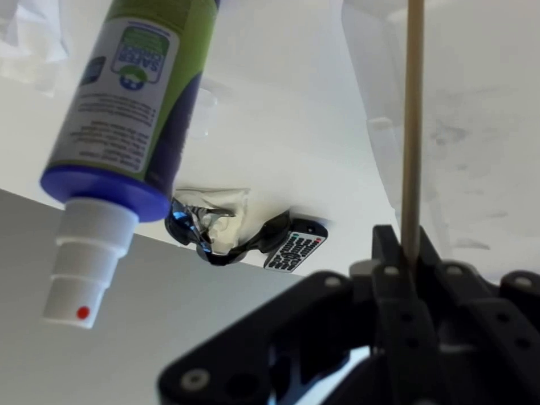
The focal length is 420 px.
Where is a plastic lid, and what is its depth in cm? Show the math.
Position in the image: (98, 221)
Edges: (70, 324), (105, 201)
Span in pixels = √((105 - 70)² + (324 - 201)²) = 128 px
Physical span ≈ 4.8 cm
Distance = focal length · physical span / span in pixels = 420 · 4.8 / 128 = 15.8 cm
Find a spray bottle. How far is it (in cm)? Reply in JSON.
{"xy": [113, 164], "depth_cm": 16.4}
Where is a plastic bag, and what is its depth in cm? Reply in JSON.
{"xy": [7, 30], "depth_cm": 21.8}
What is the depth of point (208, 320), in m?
1.752
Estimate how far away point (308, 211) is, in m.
0.527
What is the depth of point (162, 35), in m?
0.194
